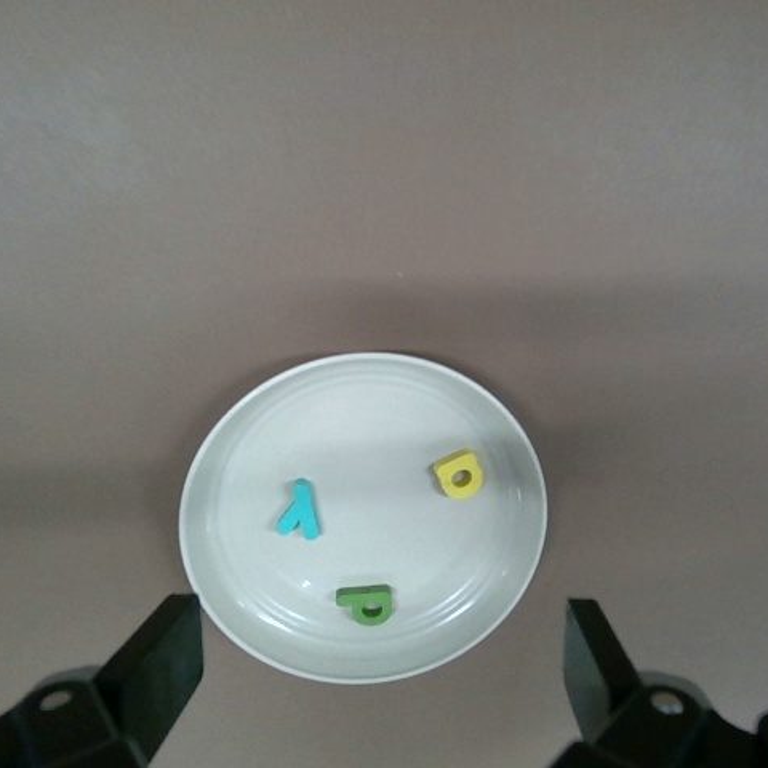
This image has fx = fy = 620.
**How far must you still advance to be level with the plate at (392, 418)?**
18.1 centimeters forward.

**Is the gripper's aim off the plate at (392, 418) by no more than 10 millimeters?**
No

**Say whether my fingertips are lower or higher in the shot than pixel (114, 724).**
Higher.

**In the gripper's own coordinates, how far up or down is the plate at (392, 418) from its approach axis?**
2.1 centimeters up.

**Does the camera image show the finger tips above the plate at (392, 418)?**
No.

